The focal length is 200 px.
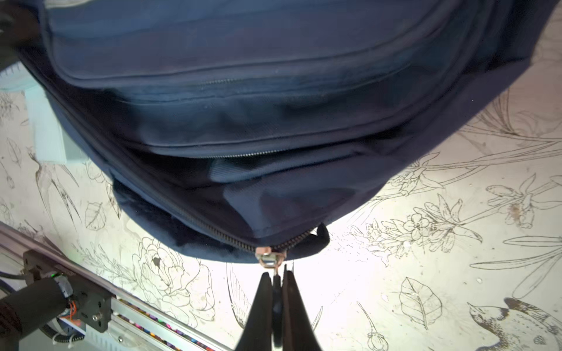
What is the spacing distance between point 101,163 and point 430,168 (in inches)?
9.11

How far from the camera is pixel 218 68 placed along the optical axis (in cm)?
8.9

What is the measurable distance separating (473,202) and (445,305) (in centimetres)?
9.1

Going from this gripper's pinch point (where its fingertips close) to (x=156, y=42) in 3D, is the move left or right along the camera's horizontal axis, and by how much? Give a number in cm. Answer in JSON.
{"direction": "left", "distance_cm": 5.9}

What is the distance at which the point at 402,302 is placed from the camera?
0.615 ft

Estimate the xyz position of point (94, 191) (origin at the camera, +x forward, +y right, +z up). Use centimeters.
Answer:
(28.8, -26.4, -2.8)

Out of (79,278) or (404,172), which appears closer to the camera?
(404,172)

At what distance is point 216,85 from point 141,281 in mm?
321

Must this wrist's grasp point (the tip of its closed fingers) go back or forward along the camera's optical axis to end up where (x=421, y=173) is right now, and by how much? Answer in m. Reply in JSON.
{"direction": "forward", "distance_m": 0.072}

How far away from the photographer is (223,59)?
88 mm

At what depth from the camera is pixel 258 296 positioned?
7.7 centimetres

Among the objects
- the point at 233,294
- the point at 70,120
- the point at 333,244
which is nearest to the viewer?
the point at 70,120

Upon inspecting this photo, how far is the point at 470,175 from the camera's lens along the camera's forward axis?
15.7 centimetres

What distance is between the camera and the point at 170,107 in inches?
4.12

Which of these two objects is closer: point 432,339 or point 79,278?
point 432,339

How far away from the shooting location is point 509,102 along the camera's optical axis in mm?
144

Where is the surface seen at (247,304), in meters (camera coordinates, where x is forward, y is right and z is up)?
(0.240, -0.034, -0.152)

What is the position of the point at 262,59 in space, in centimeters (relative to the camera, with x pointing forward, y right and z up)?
(8.3, -0.5, 4.4)

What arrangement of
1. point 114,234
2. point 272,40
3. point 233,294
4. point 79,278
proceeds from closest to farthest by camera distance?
point 272,40 < point 233,294 < point 114,234 < point 79,278

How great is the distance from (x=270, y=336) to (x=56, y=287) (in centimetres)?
44.3

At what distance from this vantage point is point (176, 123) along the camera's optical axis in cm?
10.5

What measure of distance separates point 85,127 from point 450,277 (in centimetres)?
28.6

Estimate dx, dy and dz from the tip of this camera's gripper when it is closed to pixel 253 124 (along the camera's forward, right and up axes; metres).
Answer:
(0.003, -0.010, 0.072)

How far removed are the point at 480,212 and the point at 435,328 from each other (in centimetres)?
10.8

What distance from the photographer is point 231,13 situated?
0.289 feet

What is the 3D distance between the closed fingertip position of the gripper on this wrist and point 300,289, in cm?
14.3

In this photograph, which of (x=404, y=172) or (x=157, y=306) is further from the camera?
(x=157, y=306)
